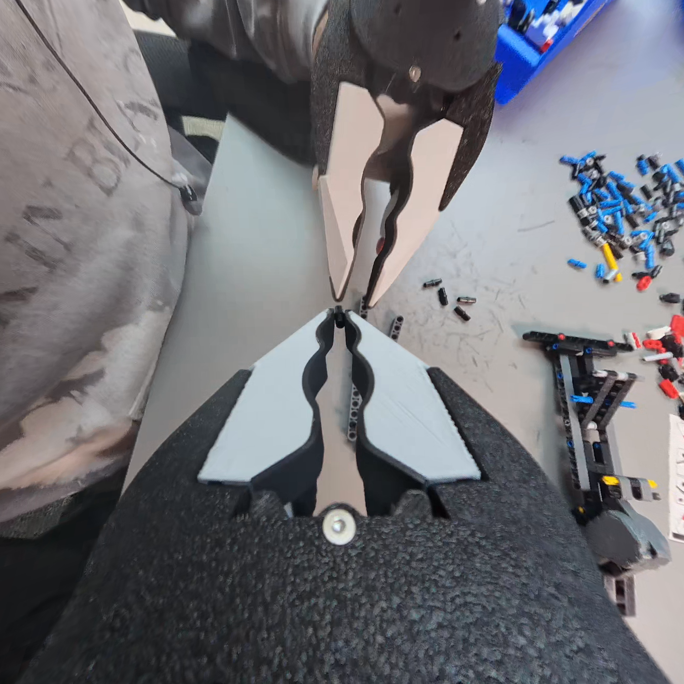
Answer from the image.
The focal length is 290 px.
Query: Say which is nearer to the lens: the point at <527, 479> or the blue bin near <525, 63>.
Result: point at <527, 479>
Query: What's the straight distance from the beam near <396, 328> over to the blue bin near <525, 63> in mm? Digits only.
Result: 262
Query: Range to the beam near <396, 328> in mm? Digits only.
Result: 249
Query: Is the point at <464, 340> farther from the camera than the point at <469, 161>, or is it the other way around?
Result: point at <464, 340>
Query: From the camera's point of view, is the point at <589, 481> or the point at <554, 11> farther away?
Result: point at <554, 11>
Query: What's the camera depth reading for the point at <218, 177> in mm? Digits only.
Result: 255
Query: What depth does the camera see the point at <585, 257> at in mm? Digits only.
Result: 287
